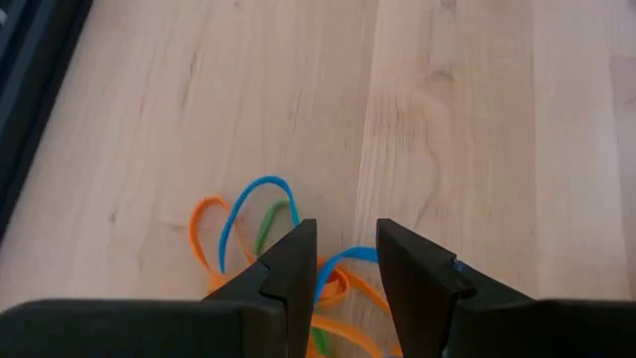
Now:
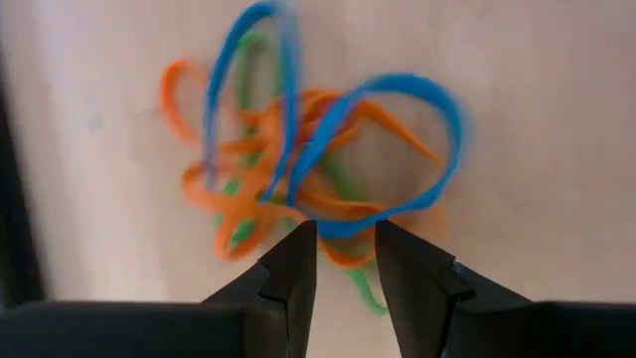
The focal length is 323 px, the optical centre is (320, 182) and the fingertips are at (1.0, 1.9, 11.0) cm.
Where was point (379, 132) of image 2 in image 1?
[358, 301]
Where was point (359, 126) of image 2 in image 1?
[344, 292]
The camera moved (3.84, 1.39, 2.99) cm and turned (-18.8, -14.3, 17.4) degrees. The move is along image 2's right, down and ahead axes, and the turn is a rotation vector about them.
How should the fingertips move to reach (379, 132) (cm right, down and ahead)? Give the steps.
Same point in image 1: (358, 301)
Lens distortion: small
Without the rotation = (358, 301) rotated by (18.8, 14.3, -17.4) degrees = (458, 166)
Parallax in x = 458 - 379 = 79 px
Pixels from centre = 458 - 320 = 138 px
Depth = (focal length × move right - pixels from centre × move ahead) / parallax = (323 × 3.84 - 138 × 2.99) / 79 = (1240.32 - 412.62) / 79 = 827.7 / 79 = 10.5 cm
Right of the camera = (x - centre x) × depth / focal length = (379 - 320) × 10.5 / 323 = 1.9 cm
Down from the camera = (y - centre y) × depth / focal length = (132 - 182) × 10.5 / 323 = -1.6 cm
Offset = (right, down, depth) - fingertips = (1.9, -1.6, 10.5) - (1.0, 1.9, 11.0) = (0.9, -3.5, -0.5) cm
Between the fingers? no
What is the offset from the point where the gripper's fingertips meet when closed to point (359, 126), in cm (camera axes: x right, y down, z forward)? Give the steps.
Same point in image 1: (344, 292)
Lens distortion: small
Without the rotation = (344, 292) rotated by (18.8, 14.3, -17.4) degrees = (441, 162)
Parallax in x = 441 - 359 = 82 px
Pixels from centre = 441 - 320 = 121 px
Depth = (focal length × move right - pixels from centre × move ahead) / parallax = (323 × 3.84 - 121 × 2.99) / 82 = (1240.32 - 361.79) / 82 = 878.53 / 82 = 10.7 cm
Right of the camera = (x - centre x) × depth / focal length = (359 - 320) × 10.7 / 323 = 1.3 cm
Down from the camera = (y - centre y) × depth / focal length = (126 - 182) × 10.7 / 323 = -1.9 cm
Offset = (right, down, depth) - fingertips = (1.3, -1.9, 10.7) - (1.0, 1.9, 11.0) = (0.3, -3.8, -0.3) cm
Between the fingers? no
